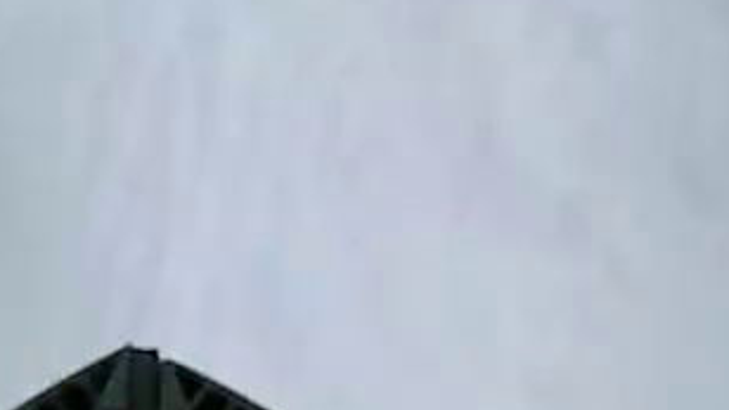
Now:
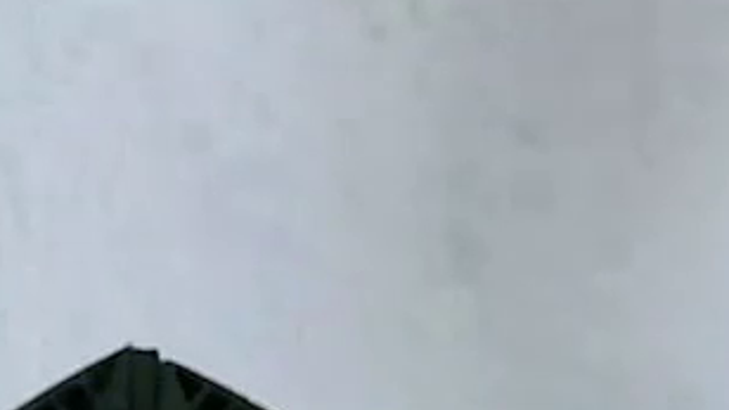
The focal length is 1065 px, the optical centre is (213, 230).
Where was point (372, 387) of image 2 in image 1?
out of view
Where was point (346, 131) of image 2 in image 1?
[703, 184]
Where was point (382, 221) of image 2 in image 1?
[728, 319]
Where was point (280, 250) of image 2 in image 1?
[576, 325]
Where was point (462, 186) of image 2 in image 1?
out of view
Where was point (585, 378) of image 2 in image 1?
out of view
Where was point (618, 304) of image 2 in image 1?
out of view
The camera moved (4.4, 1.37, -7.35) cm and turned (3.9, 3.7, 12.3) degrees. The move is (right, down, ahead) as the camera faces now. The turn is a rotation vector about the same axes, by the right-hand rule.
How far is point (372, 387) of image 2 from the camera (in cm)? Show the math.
Match in image 1: out of view, so can't triangulate
Depth by eye ≈ 27.9 cm
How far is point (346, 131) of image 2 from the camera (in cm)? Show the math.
Match in image 1: (703, 184)
Lens distortion: small
With the camera's turn undone = (703, 184) rotated by (-3.9, -3.7, -12.3) degrees = (608, 163)
Parallax in x = 608 - 346 = 262 px
Pixels from centre = 608 - 213 = 395 px
Depth = (focal length * move right - pixels from centre * move ahead) / parallax = (1065 * 4.4 - 395 * (-7.35)) / 262 = (4686 - (-2903.25)) / 262 = 7589.25 / 262 = 29.0 cm
